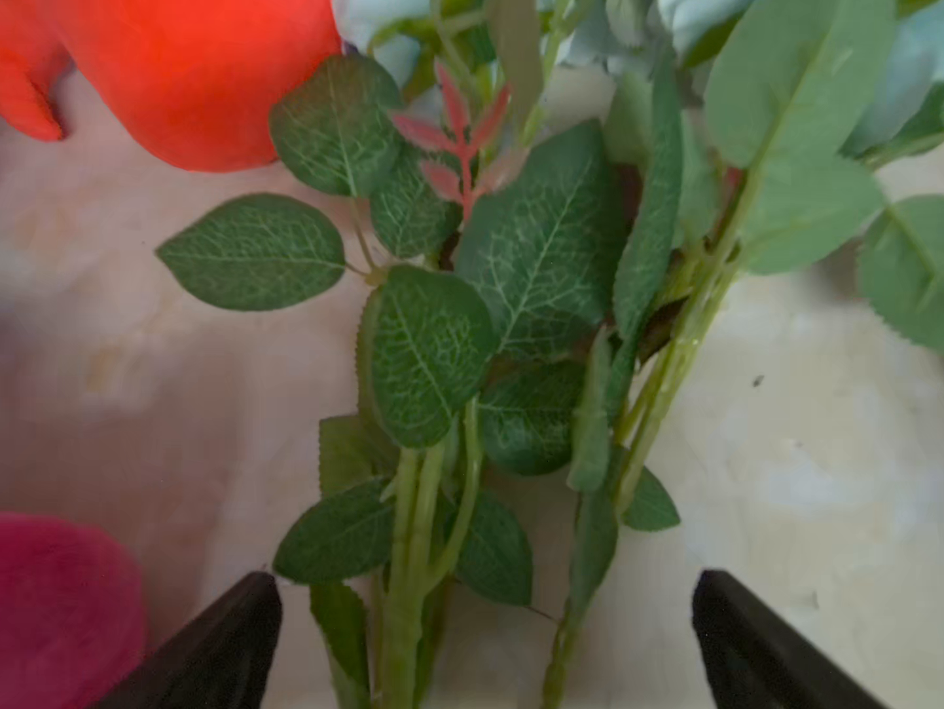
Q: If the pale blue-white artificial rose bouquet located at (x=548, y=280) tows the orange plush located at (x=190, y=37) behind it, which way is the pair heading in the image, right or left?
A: right
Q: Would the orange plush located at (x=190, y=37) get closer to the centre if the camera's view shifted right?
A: no
